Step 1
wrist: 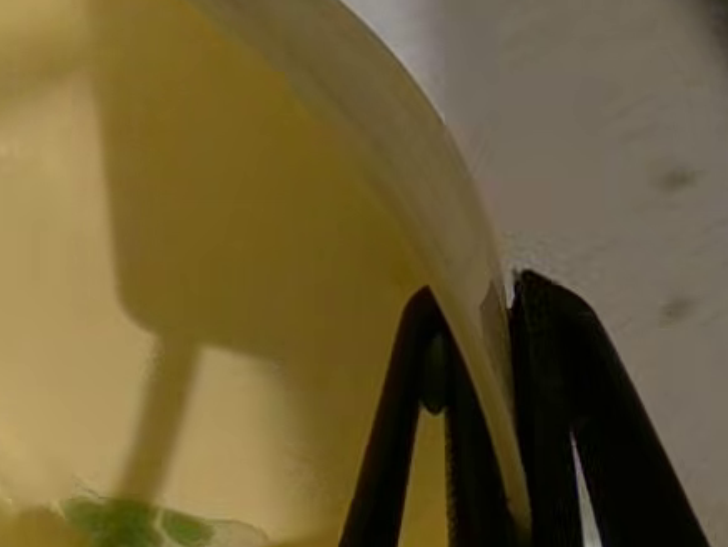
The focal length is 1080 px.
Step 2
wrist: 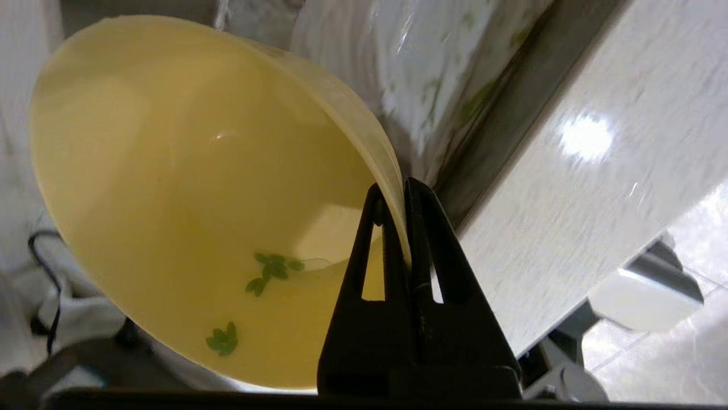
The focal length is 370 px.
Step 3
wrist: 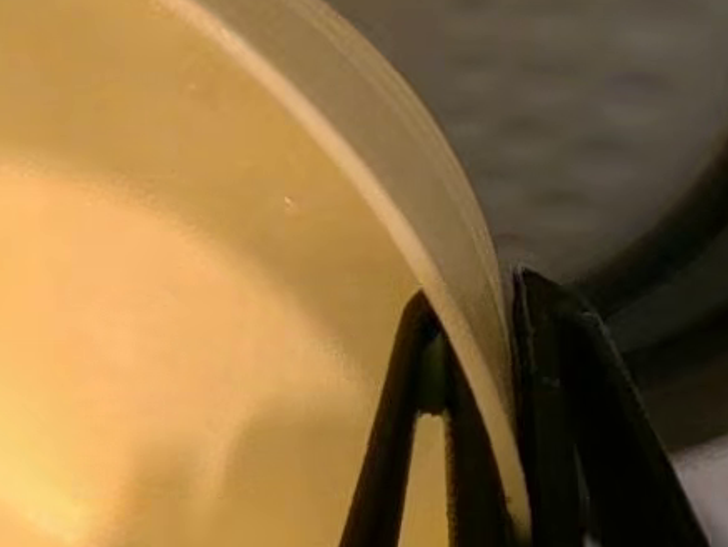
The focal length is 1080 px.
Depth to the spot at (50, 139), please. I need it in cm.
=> roughly 17.7 cm
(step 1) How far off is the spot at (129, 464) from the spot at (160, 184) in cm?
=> roughly 5.5 cm
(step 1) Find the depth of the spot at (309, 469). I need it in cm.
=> roughly 18.3 cm
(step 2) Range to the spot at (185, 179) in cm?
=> roughly 18.7 cm
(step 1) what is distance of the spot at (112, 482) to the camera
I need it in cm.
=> roughly 20.0 cm
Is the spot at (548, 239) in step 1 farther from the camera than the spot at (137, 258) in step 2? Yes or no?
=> yes
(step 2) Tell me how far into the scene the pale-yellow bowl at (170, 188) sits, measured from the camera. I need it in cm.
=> roughly 18.6 cm
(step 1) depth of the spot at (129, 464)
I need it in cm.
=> roughly 19.8 cm
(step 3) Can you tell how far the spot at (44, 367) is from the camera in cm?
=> roughly 19.6 cm
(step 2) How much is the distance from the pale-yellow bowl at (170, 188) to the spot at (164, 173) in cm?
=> roughly 0.8 cm
